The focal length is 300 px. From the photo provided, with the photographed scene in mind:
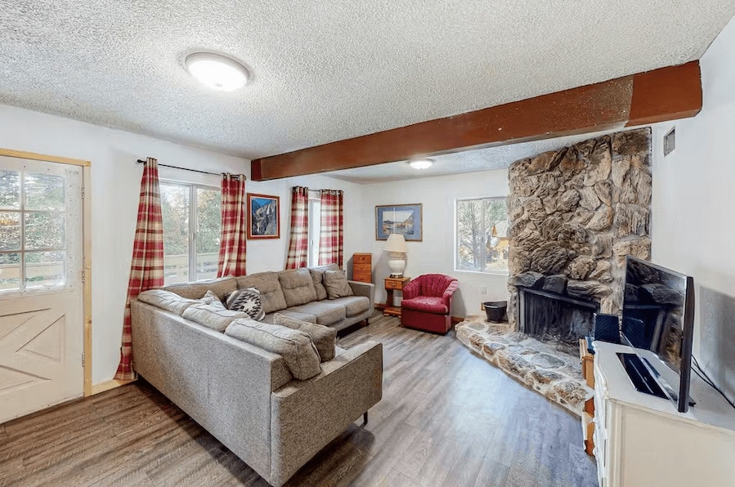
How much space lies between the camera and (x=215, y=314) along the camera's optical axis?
7.02ft

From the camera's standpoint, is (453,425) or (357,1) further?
(453,425)

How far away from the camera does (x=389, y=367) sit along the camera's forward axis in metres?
3.25

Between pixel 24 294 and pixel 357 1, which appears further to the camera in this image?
pixel 24 294

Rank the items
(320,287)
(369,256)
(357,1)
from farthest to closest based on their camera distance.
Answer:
1. (369,256)
2. (320,287)
3. (357,1)

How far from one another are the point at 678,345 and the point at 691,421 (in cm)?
29

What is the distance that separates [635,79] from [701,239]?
97cm

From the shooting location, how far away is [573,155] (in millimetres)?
3311

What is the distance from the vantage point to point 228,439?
1863mm

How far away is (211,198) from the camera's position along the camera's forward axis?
3.62m

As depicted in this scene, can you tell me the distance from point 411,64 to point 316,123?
1142 mm

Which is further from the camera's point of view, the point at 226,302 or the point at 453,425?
the point at 226,302

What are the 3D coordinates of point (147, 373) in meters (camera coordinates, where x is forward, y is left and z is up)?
(2.65, 1.91, -1.13)

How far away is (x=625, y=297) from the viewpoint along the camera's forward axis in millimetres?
1915

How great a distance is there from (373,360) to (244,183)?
2778 mm

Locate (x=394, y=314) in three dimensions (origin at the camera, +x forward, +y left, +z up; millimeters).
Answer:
(5219, -463, -1226)

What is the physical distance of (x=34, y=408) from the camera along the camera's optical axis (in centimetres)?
240

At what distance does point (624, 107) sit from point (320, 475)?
9.16ft

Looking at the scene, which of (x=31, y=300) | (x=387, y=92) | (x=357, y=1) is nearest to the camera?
(x=357, y=1)

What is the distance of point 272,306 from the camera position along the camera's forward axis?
3730mm

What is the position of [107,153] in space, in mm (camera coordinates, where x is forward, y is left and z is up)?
(2787, 2380, 827)

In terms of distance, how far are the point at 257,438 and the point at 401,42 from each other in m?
2.20

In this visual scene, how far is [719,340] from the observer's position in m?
1.48
